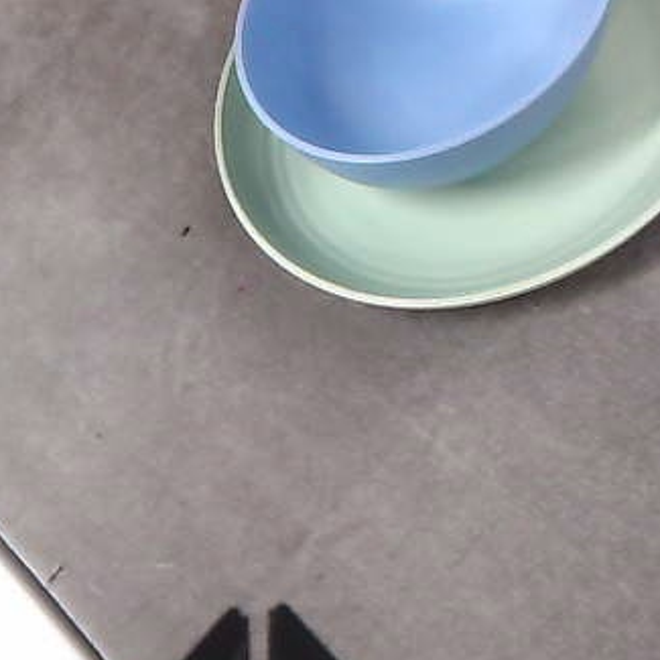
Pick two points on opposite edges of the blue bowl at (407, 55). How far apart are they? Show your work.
Physical size: about 12.8 cm
Edge pixels: (236, 59), (589, 59)
Size in pixels = 589 - 236 = 353 px
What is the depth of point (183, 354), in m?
0.385
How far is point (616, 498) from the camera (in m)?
0.300
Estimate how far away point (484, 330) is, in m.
0.336
